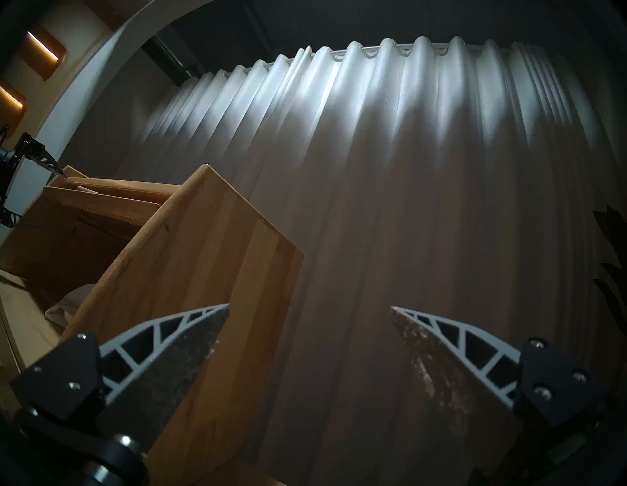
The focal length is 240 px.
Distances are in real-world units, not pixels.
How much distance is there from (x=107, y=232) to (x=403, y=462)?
105.6 cm

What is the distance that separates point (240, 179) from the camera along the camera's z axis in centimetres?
135.3

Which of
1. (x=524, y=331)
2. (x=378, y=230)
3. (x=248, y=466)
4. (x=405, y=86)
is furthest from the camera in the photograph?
(x=405, y=86)

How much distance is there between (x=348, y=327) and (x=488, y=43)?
1878 mm

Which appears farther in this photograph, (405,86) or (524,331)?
(405,86)

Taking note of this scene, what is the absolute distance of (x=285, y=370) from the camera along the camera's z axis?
90.9 centimetres

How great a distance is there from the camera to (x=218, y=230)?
249 millimetres

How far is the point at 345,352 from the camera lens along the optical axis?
34.18 inches

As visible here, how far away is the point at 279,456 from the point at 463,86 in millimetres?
1885

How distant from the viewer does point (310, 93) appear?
149.8cm

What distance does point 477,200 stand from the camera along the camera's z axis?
2.932 feet

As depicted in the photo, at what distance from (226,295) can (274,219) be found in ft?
3.17

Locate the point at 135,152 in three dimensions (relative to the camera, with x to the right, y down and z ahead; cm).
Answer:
(-171.5, -87.0, 210.7)

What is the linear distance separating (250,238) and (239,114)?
1.70 m

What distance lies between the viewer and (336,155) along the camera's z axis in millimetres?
1270

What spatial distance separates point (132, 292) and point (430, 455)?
0.95 meters

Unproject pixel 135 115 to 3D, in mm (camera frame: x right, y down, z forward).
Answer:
(-1832, -1317, 2182)

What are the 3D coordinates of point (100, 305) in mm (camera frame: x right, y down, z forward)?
(-148, 45, 145)

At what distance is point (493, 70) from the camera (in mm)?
1065

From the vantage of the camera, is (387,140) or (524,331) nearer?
(524,331)

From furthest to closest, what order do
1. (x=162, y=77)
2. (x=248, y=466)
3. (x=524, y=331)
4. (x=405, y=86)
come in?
(x=162, y=77)
(x=405, y=86)
(x=524, y=331)
(x=248, y=466)

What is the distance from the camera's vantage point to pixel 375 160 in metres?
1.17

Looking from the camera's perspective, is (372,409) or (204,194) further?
(372,409)
